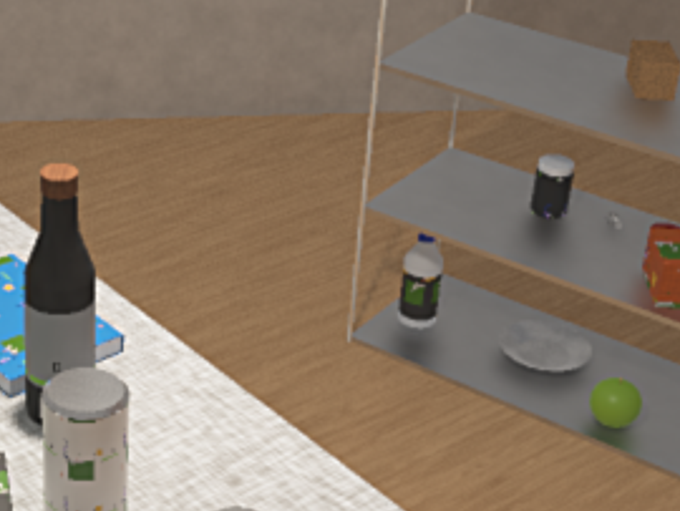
The depth of the surface at (444, 429) exceeds that of the surface at (89, 393) by 148 centimetres.
The surface at (124, 439) is at a depth of 119 centimetres.
The depth of the surface at (69, 358) is 130 centimetres.
The camera is separated from the surface at (578, 406) by 273 centimetres.
The surface at (69, 358) and the surface at (444, 429) are 143 centimetres apart.
